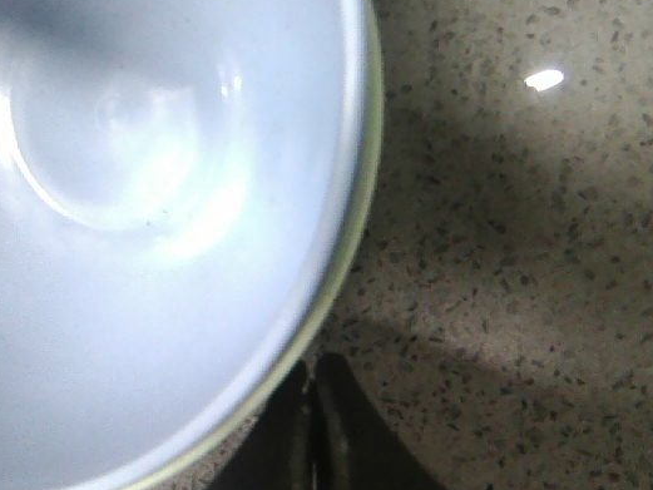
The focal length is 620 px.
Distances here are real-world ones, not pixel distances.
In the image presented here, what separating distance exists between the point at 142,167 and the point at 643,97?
11.7cm

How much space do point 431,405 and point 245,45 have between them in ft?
0.295

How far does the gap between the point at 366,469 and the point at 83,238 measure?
0.337 ft

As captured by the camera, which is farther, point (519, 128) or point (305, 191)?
point (519, 128)

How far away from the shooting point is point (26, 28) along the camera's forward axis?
146mm

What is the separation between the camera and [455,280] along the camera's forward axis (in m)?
0.143

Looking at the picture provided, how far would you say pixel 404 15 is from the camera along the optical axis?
0.153 m

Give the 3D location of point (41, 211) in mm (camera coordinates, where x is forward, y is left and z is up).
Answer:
(153, 71, 8)

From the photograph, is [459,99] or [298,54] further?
[459,99]

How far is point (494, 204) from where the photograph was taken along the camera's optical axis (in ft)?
0.471

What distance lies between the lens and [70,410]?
0.120 metres

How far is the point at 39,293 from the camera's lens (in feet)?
0.472

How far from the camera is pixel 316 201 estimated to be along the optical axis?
0.394 ft

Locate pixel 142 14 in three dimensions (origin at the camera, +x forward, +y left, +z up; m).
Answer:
(0.142, 0.043, 0.053)

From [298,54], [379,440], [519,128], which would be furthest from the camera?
[519,128]

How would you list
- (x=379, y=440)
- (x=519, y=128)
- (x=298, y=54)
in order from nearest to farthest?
(x=379, y=440)
(x=298, y=54)
(x=519, y=128)

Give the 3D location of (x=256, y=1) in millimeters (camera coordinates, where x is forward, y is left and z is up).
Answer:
(126, 14, 50)

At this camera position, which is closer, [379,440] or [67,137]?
[379,440]

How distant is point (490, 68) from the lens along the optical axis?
147 millimetres

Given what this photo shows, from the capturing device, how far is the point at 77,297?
14.3cm

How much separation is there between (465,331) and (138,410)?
0.072m

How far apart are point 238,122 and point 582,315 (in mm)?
87
